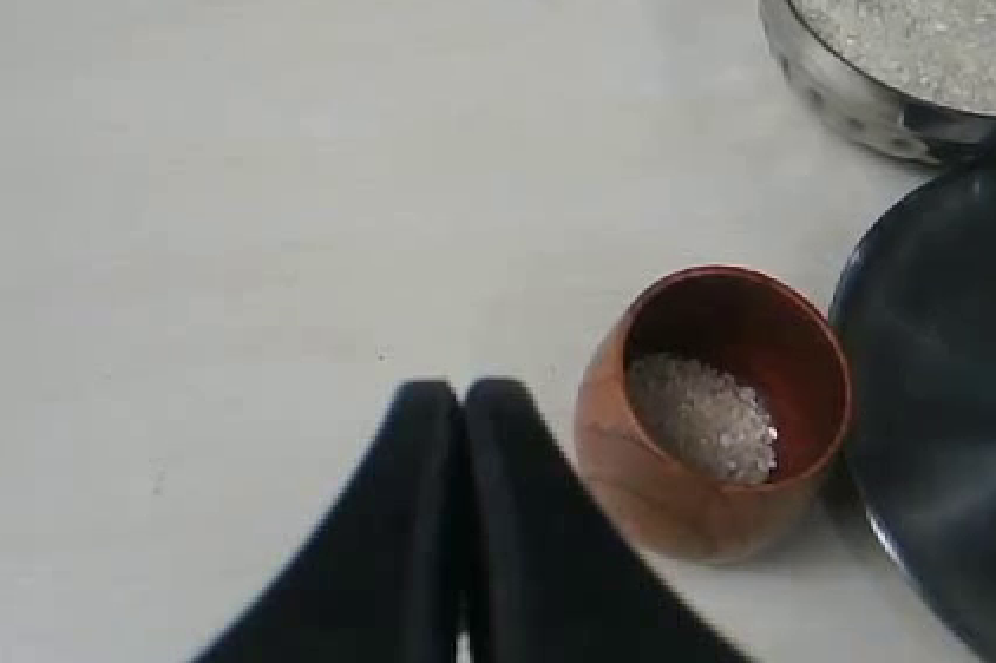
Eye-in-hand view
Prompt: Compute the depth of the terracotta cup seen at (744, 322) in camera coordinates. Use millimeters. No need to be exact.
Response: 355 mm

